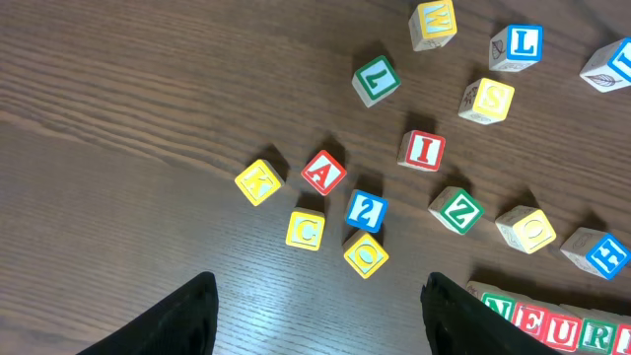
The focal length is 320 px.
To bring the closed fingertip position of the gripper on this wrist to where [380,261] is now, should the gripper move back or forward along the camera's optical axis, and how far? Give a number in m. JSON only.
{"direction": "forward", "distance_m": 0.182}

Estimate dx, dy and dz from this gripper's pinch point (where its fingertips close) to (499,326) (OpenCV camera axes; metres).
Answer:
(0.037, -0.004, -0.032)

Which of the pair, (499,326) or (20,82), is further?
(20,82)

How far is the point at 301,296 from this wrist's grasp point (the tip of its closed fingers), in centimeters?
22.9

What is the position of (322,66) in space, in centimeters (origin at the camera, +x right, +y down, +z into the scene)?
(0.5, -10.6, 30.4)

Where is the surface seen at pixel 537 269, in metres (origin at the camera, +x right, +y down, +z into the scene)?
(0.213, 0.089, 0.307)

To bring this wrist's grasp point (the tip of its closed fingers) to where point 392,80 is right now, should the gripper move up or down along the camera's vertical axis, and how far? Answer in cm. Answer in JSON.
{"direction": "up", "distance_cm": 11.7}

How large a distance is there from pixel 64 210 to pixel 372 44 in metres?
0.338

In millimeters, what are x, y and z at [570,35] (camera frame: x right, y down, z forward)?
(240, -135, 301)

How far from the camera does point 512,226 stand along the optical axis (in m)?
0.278

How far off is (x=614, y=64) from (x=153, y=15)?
417mm

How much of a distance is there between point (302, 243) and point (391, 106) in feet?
0.500

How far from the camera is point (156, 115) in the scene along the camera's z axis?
0.306 meters

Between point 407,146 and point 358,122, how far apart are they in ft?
0.175

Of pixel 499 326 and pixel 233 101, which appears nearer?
pixel 499 326

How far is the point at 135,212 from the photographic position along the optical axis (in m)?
0.309

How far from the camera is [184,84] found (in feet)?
1.002

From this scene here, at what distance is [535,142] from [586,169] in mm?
55

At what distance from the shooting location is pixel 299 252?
308 mm

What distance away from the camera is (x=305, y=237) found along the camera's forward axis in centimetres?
27.8

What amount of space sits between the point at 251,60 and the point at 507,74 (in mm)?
244

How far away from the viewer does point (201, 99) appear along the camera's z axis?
30.6cm

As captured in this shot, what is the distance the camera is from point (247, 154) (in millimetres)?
306

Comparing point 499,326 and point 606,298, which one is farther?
point 606,298

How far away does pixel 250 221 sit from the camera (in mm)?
308
